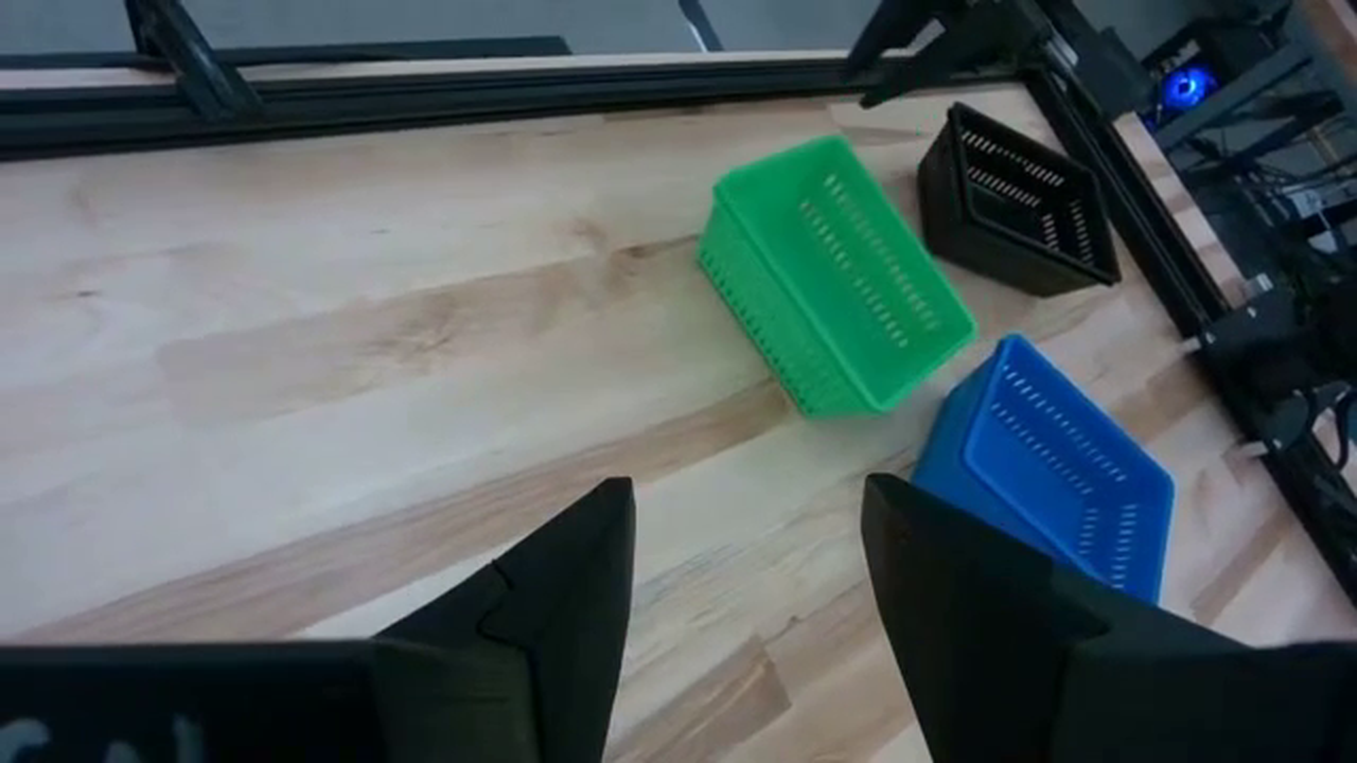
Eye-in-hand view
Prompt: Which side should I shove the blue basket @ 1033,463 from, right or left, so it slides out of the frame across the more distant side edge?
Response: right

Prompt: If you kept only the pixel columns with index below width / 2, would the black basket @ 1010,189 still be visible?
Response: no

